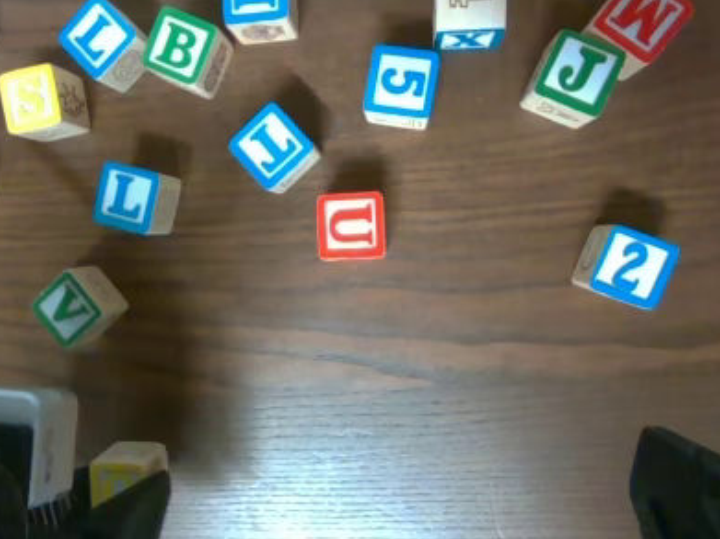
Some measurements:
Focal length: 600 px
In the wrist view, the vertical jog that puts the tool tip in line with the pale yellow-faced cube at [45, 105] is 2.7 cm up.
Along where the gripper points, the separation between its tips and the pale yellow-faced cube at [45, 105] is 23.0 cm.
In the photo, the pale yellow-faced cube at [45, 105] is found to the left of the gripper.
